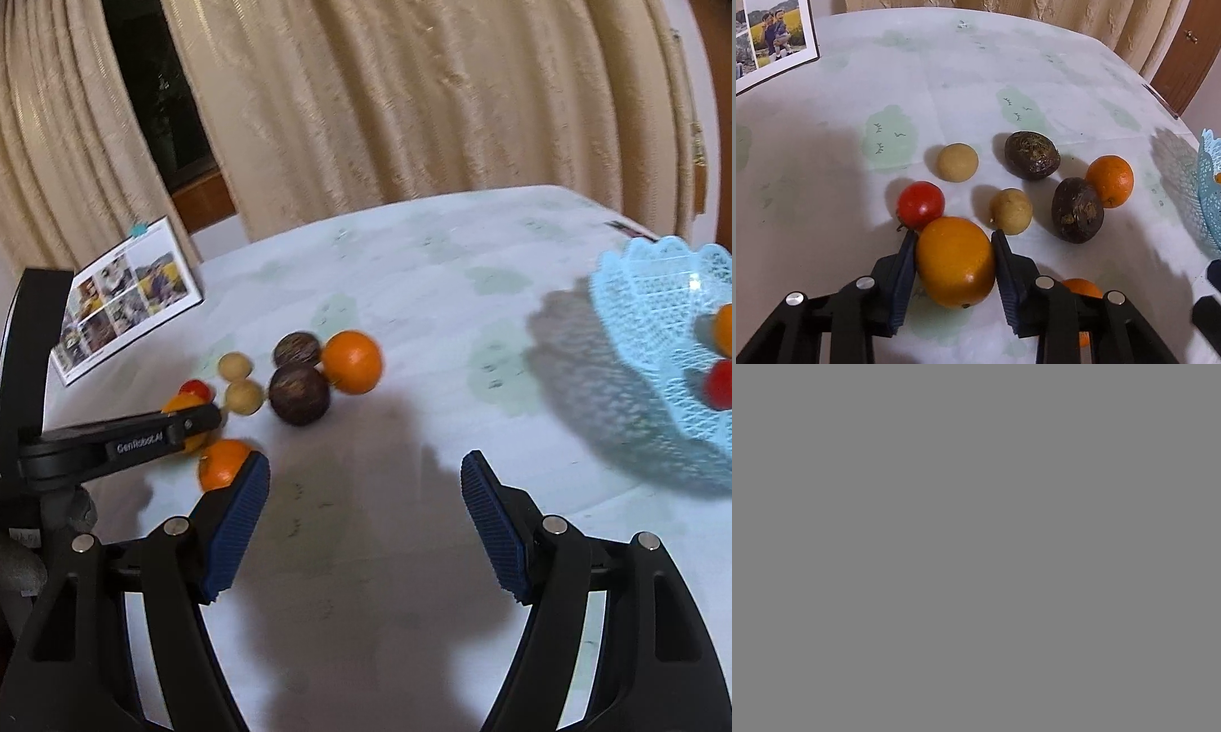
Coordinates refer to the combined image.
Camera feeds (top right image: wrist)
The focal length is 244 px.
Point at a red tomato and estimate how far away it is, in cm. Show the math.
Position in the image: (921, 205)
Edge pixels: (898, 219), (940, 189)
Apparent size = √((940 - 898)² + (219 - 189)²) = 52 px
Real size ≈ 2.7 cm
Depth = focal length × real size / apparent size = 244 × 2.7 / 52 = 12.7 cm
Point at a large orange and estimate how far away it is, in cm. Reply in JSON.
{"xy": [955, 262], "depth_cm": 9.5}
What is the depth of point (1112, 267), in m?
0.132
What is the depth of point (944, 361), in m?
0.095
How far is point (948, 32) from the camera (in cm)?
31.1
